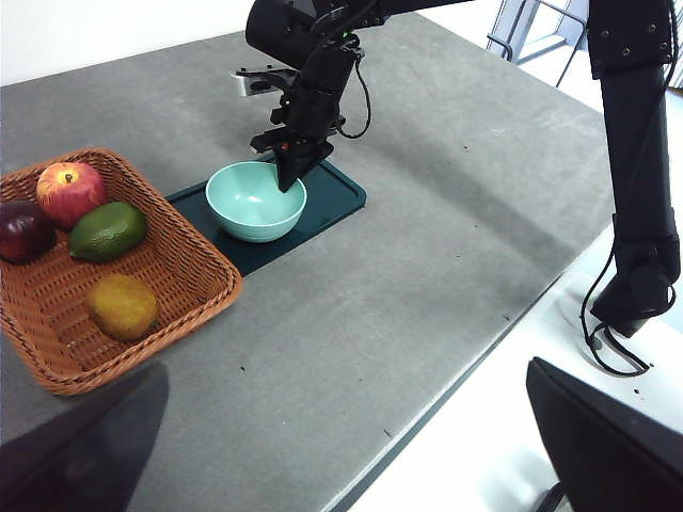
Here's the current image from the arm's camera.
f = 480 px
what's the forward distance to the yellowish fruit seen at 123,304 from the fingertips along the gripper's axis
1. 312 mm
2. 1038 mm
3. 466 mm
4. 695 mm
1. 312 mm
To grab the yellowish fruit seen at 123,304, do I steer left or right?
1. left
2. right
1. left
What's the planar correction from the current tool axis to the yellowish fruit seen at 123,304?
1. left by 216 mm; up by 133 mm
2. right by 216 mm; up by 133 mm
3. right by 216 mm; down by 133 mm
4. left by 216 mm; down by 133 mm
4. left by 216 mm; down by 133 mm
